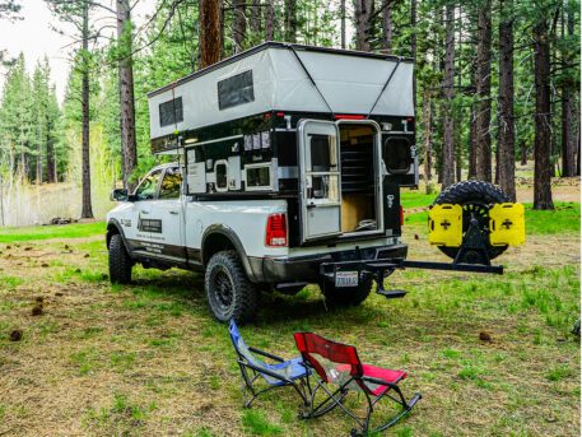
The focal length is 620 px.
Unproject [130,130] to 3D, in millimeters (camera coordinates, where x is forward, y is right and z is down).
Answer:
(9414, -2471, -1354)

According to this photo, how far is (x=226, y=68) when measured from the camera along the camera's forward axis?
429cm

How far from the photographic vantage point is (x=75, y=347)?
3735mm

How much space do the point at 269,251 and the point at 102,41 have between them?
437 cm

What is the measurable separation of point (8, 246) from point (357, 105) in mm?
3981

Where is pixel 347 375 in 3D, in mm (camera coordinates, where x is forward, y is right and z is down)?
(2733, 244, 686)

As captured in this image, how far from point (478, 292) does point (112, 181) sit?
13562 millimetres

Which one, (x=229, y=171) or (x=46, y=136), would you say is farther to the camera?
(x=46, y=136)

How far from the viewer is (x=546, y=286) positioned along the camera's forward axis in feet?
15.0

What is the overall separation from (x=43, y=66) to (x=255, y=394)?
4.46 meters

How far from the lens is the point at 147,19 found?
6.98m

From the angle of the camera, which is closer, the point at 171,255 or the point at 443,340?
the point at 443,340

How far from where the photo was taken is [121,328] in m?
4.26

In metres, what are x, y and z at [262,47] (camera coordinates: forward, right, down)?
(3.91, -0.18, -1.08)

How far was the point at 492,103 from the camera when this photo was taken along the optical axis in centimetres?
649

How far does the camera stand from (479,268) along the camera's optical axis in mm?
3772

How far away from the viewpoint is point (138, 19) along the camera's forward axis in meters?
7.07

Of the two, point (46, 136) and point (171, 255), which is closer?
point (171, 255)

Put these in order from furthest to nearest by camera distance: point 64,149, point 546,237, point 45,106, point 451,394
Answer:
point 64,149
point 45,106
point 546,237
point 451,394

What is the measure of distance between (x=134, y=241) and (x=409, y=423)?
3.72 m

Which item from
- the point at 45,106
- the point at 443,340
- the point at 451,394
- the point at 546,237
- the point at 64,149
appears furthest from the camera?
the point at 64,149

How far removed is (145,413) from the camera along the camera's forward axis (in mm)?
2752

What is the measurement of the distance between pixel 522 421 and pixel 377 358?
939mm
